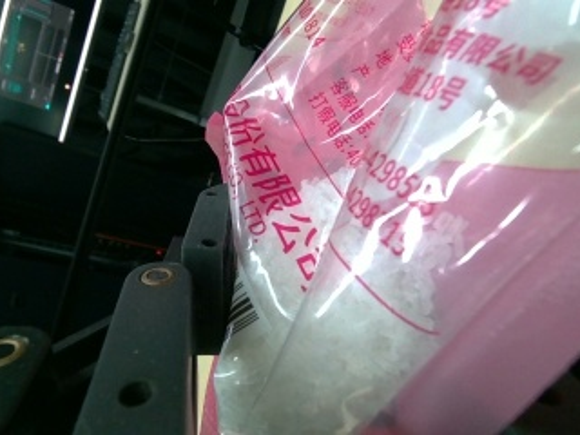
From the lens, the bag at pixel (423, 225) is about 6 cm away.
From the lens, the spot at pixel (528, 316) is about 5 cm away.
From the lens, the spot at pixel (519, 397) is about 5 cm away.
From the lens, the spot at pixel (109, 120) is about 124 cm away.
